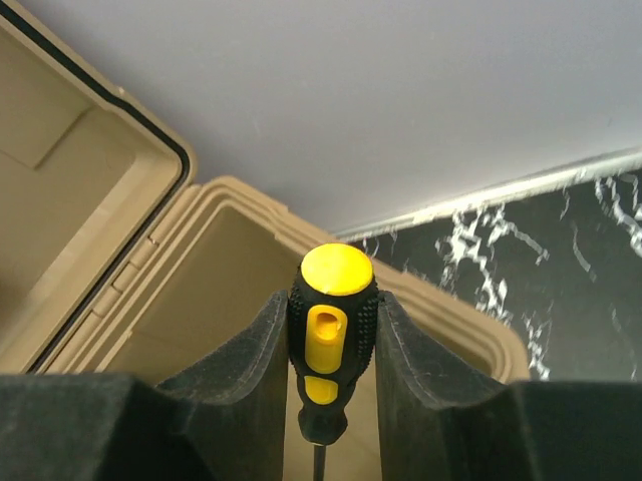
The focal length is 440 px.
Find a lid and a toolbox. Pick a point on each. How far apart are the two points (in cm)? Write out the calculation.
Lid: at (54, 169), depth ≈ 26.8 cm
Toolbox: at (99, 265), depth ≈ 28.4 cm
Difference in the image plane ≈ 6.3 cm
Depth difference = 28.4 - 26.8 = 1.6 cm
Total distance = √(difference in the image plane² + depth difference²) = √(6.3² + 1.6²) = 6.5 cm
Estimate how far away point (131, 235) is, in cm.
28.7
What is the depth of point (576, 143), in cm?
37.0
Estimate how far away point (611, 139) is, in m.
0.368
